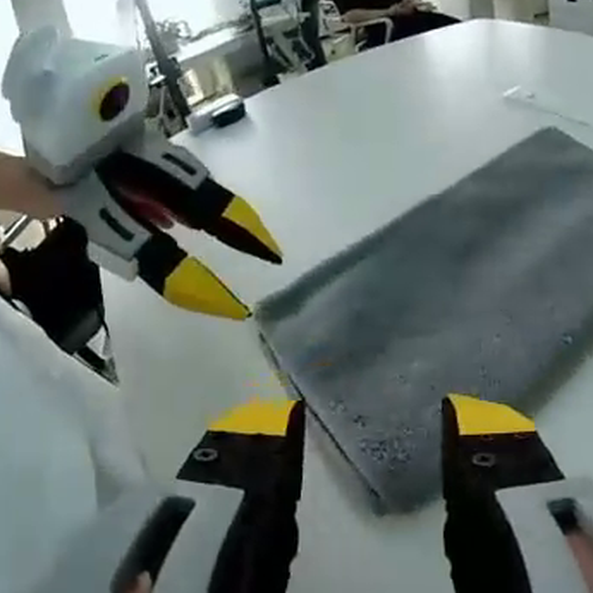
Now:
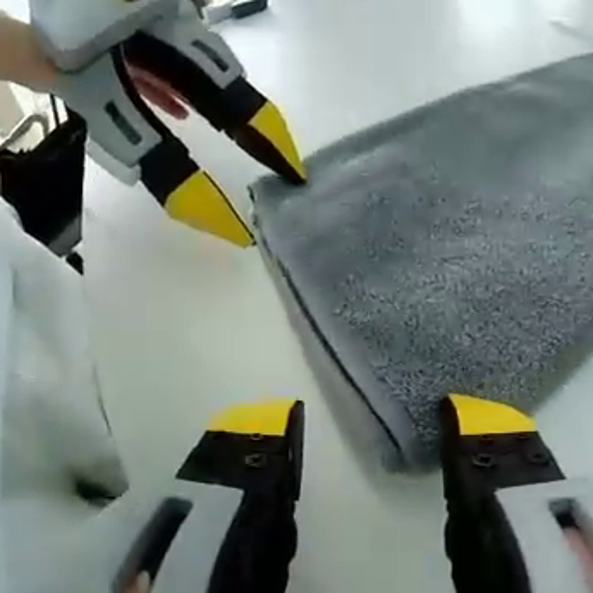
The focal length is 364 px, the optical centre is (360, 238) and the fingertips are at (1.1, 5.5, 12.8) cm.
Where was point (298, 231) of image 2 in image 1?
[294, 344]
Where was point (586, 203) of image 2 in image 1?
[535, 289]
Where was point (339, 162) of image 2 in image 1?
[323, 285]
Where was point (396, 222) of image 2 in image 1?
[370, 330]
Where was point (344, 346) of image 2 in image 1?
[338, 430]
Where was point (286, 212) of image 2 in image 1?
[283, 330]
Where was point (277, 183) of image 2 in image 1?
[273, 308]
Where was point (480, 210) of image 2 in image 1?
[436, 313]
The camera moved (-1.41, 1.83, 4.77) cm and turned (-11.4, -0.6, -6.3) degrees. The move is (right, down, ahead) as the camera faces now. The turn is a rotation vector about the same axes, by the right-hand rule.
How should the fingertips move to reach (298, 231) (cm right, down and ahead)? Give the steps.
Same point in image 1: (294, 344)
Lens distortion: too large to triangulate
Depth by eye: about 17.8 cm
Right of the camera = (x - centre x) * depth / focal length = (298 - 360) * 17.8 / 364 = -3.0 cm
Down from the camera = (y - centre y) * depth / focal length = (231 - 238) * 17.8 / 364 = -0.3 cm
Offset = (right, down, depth) - fingertips = (-3.0, -0.3, 17.8) - (1.1, 5.5, 12.8) = (-4.1, -5.8, 5.0) cm
Would the fingertips close on that exact spot? no
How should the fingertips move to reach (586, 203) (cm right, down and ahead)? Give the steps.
Same point in image 1: (535, 289)
Lens distortion: too large to triangulate
Depth by eye: about 16.5 cm
Right of the camera: about 11.9 cm
Down from the camera: about -1.8 cm
Offset = (right, down, depth) - fingertips = (11.9, -1.8, 16.5) - (1.1, 5.5, 12.8) = (10.8, -7.3, 3.7) cm
Would the fingertips close on that exact spot? no
